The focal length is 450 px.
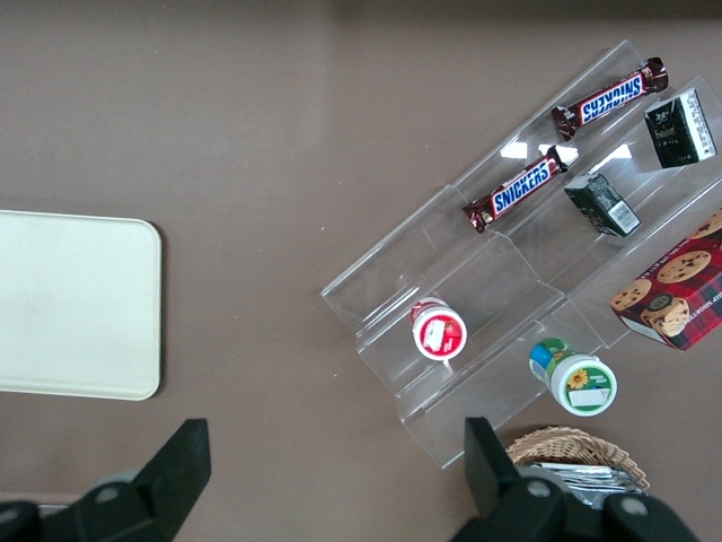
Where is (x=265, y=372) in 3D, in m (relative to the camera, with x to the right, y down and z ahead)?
(-0.145, 0.148, 0.634)

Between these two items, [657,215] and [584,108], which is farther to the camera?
[657,215]

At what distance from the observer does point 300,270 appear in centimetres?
61.4

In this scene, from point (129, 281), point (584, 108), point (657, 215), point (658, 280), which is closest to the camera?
point (658, 280)

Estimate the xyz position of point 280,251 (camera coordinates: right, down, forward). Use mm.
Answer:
(-120, -22, 612)

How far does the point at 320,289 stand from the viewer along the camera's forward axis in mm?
616

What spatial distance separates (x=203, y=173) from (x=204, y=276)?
14.0cm

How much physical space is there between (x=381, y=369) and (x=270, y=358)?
0.523 feet

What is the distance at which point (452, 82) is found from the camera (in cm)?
57.8

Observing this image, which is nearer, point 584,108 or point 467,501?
point 584,108

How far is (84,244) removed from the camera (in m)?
0.623

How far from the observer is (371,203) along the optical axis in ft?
1.969

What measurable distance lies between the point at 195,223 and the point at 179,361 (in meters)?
0.199

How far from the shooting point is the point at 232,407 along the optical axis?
64.3cm

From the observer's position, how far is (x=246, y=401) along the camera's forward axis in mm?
641

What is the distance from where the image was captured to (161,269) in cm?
62.1

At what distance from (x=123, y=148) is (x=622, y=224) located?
2.056 ft

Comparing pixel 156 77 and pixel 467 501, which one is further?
pixel 467 501

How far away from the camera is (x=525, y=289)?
0.605 metres

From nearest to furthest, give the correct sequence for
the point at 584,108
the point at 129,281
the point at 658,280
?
the point at 658,280
the point at 584,108
the point at 129,281

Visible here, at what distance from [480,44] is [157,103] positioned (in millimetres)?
427

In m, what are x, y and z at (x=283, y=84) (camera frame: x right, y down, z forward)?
(-0.110, -0.240, 0.586)

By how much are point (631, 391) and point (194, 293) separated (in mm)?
614
